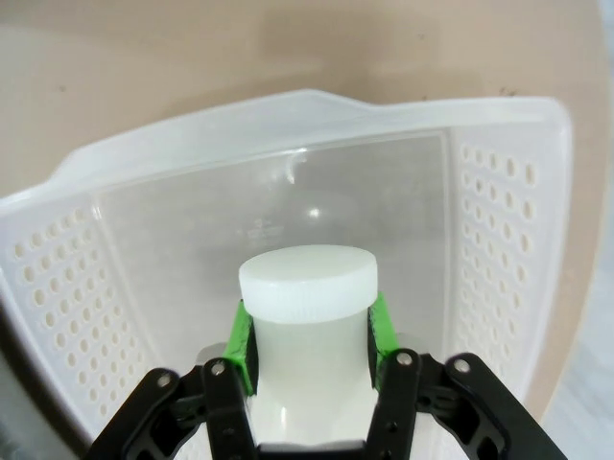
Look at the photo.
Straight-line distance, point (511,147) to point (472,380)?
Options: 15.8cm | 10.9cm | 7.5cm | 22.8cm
7.5cm
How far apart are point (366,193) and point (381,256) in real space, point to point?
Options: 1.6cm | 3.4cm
3.4cm
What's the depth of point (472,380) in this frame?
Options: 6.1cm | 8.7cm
8.7cm
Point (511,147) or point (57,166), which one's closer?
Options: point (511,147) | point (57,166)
point (511,147)
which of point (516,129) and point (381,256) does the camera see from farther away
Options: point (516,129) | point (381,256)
point (381,256)
